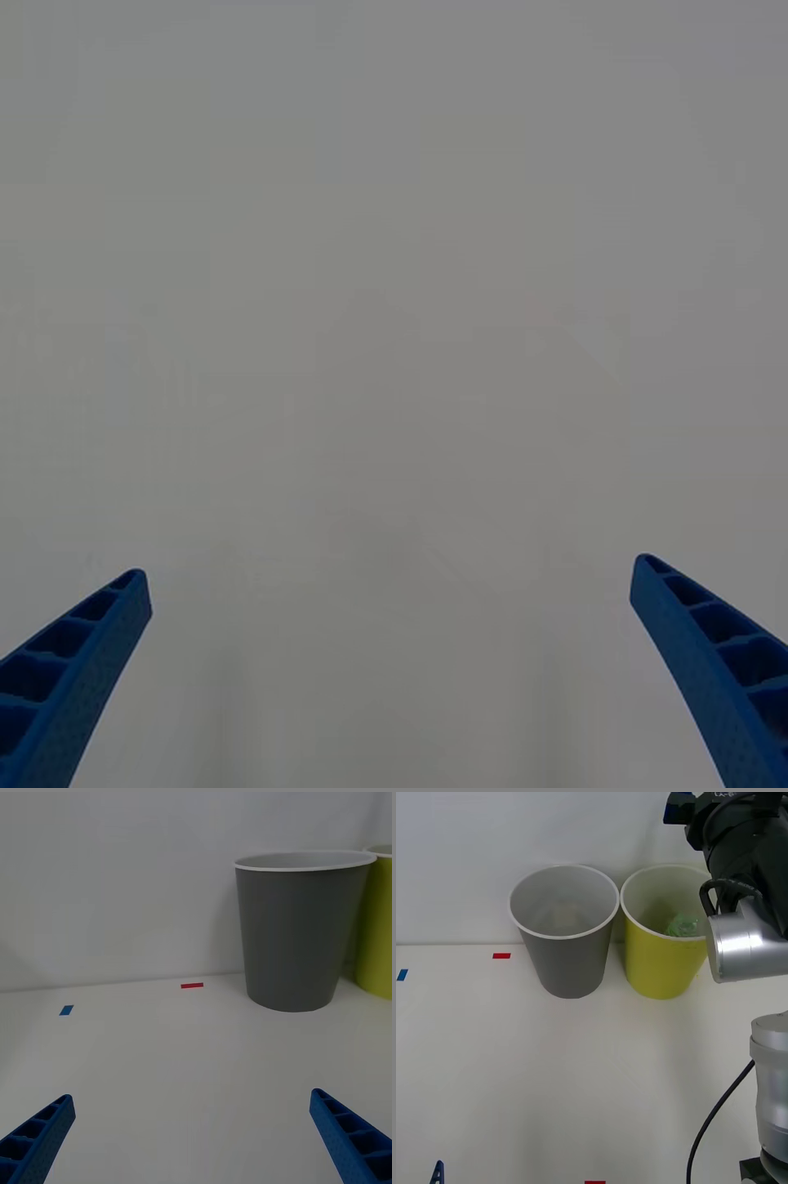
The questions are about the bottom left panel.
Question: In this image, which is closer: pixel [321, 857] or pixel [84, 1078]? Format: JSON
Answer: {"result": "pixel [84, 1078]"}

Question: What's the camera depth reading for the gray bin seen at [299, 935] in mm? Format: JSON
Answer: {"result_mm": 455}

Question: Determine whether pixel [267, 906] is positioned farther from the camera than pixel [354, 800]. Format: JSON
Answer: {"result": false}

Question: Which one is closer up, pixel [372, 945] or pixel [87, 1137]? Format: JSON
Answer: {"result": "pixel [87, 1137]"}

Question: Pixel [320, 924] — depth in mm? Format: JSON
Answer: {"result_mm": 447}

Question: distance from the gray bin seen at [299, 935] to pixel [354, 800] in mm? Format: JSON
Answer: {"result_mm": 296}

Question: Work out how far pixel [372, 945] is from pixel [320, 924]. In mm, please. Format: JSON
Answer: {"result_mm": 161}

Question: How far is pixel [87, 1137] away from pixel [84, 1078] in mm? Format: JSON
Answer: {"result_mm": 98}

